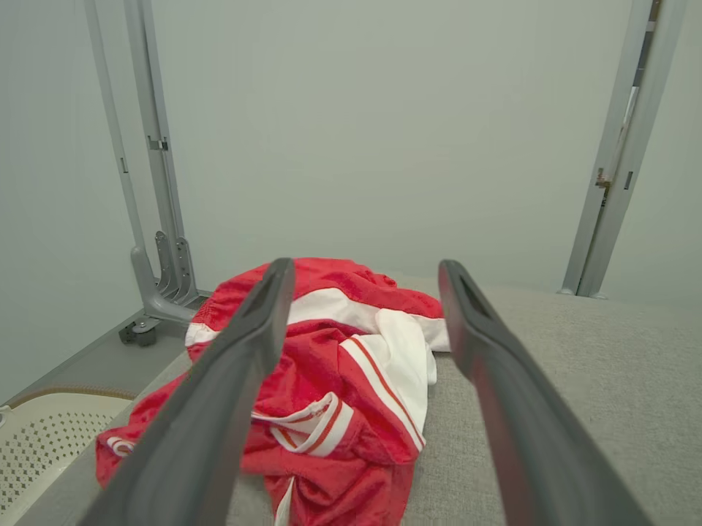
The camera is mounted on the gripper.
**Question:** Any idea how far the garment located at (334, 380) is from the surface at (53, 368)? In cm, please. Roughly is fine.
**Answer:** Best guess: 77 cm.

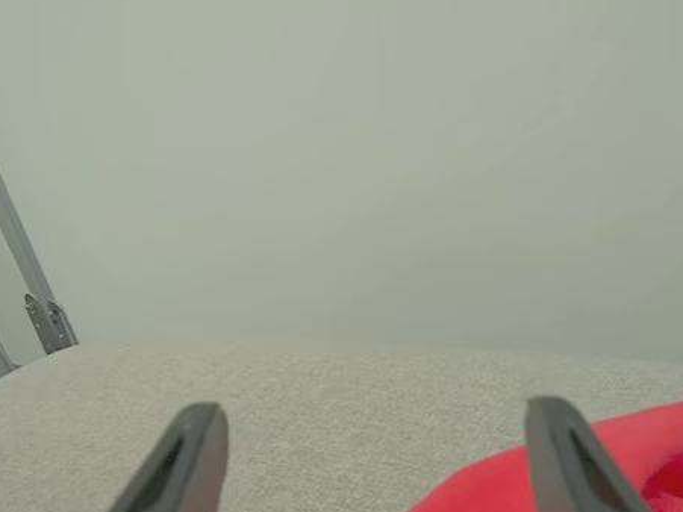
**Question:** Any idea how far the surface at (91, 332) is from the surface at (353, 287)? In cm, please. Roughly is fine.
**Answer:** Best guess: 52 cm.

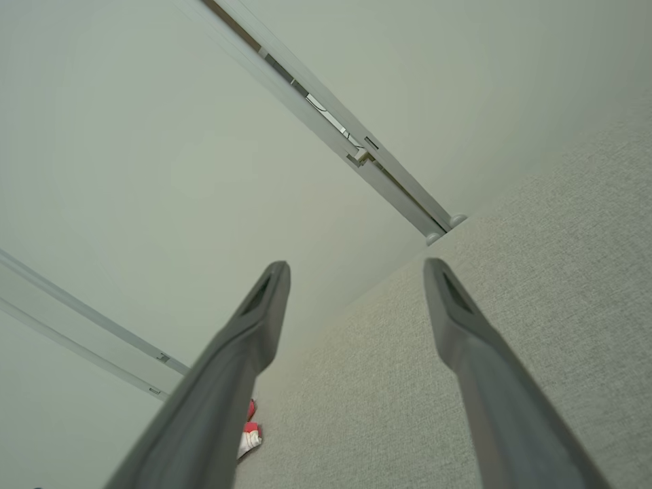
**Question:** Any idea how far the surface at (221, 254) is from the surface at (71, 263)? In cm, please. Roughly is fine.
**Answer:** Best guess: 51 cm.

